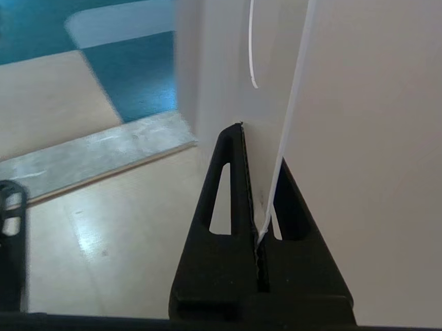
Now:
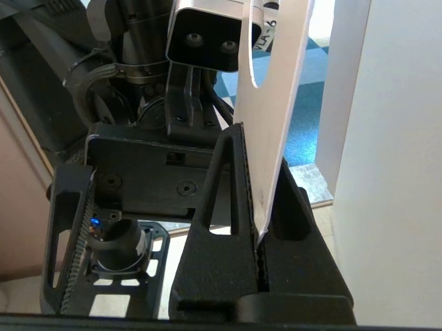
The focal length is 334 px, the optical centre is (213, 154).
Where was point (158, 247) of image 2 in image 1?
[14, 203]
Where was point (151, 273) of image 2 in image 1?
[12, 232]
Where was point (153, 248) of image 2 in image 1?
[8, 205]
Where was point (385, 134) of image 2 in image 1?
[230, 66]
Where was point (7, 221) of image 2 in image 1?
out of view
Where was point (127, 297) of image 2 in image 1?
out of view
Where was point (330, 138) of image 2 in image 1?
[186, 82]
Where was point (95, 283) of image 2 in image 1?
out of view
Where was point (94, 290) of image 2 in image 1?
out of view
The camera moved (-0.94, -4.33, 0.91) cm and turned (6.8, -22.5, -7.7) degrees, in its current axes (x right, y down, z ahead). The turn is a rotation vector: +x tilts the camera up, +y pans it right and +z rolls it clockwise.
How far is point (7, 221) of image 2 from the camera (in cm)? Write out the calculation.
In image 1: out of view, so can't triangulate
Depth ≈ 94.7 cm
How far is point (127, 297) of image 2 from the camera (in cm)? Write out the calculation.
In image 1: out of view, so can't triangulate
Depth ≈ 53.9 cm
